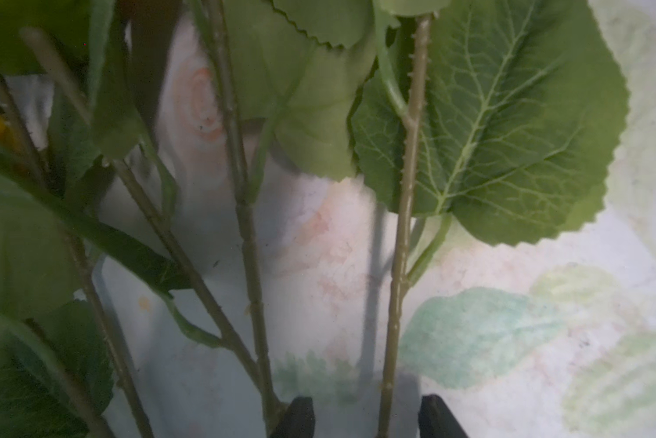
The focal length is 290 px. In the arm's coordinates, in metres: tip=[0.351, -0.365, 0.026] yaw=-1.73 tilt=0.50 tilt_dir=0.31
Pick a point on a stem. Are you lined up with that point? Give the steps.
Stem: pixel (412, 117)
Spot straight below the gripper: (374, 380)
Offset right in the picture ≈ 0.016 m
Offset up in the picture ≈ 0.079 m
Picture right, in the arm's axes = (cos(yaw), sin(yaw)) = (cos(-1.73), sin(-1.73)) = (-0.159, -0.987)
Picture up, in the arm's axes = (-sin(yaw), cos(yaw)) = (0.987, -0.159)
Move = offset right * picture right + offset up * picture up = 0.016 * (-0.159, -0.987) + 0.079 * (0.987, -0.159) = (0.075, -0.028) m
New position = tip + move = (0.351, -0.365) + (0.075, -0.028) = (0.426, -0.393) m
Distance to move = sqrt(0.075^2 + (-0.028)^2) = 0.080 m
Lined up (within 0.02 m)? 0.080 >= 0.02, so no
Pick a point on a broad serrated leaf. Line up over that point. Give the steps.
Broad serrated leaf: pixel (523, 124)
Spot straight below the gripper: (374, 380)
Offset right in the picture ≈ 0.043 m
Offset up in the picture ≈ 0.077 m
Picture right, in the arm's axes = (cos(yaw), sin(yaw)) = (cos(-1.73), sin(-1.73)) = (-0.159, -0.987)
Picture up, in the arm's axes = (-sin(yaw), cos(yaw)) = (0.987, -0.159)
Move = offset right * picture right + offset up * picture up = 0.043 * (-0.159, -0.987) + 0.077 * (0.987, -0.159) = (0.069, -0.055) m
New position = tip + move = (0.351, -0.365) + (0.069, -0.055) = (0.420, -0.420) m
Distance to move = sqrt(0.069^2 + (-0.055)^2) = 0.088 m
Lined up before moving (within 0.02 m)? 0.088 >= 0.02, so no
